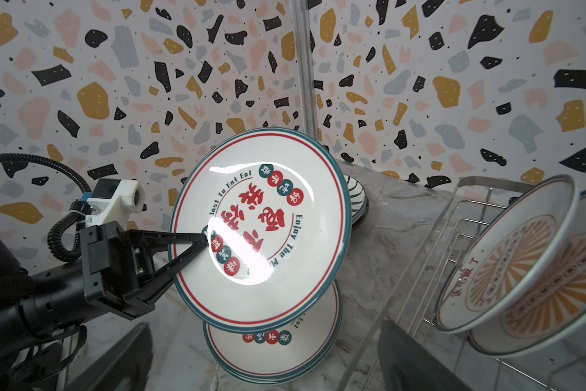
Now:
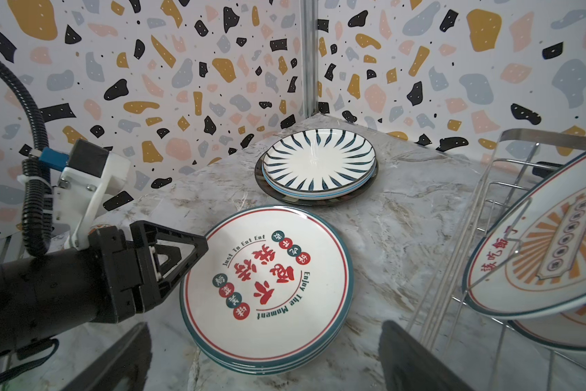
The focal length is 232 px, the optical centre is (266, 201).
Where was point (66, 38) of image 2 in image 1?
[115, 116]
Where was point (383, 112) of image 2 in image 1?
[375, 154]
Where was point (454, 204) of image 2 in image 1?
[436, 238]
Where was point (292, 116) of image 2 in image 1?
hidden
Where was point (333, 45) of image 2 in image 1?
[328, 100]
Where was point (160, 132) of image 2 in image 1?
[183, 180]
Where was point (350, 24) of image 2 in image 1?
[340, 84]
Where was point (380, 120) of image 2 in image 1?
[373, 161]
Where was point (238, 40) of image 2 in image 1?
[247, 102]
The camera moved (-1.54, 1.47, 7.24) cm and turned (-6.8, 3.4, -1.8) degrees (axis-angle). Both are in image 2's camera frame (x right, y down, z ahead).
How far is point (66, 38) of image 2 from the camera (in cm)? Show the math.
Match in image 1: (115, 116)
Lens distortion: small, but non-square pixels can throw off triangulation
Estimated depth ≈ 38.8 cm
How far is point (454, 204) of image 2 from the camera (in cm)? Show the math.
Match in image 1: (436, 238)
Lens distortion: small
Corrected for the turn = (436, 238) rotated by (6.8, -3.4, 1.8) degrees = (413, 214)
Parallax in x = 413 − 454 = -41 px
Pixels from centre = 413 − 266 = 147 px
Depth = (focal length × move right − pixels from centre × move ahead) ÷ parallax = (232 × (-1.54) − 147 × 7.24) ÷ (-41) = (-357.28 − 1064.28) ÷ (-41) = -1421.56 ÷ (-41) = 34.7 cm
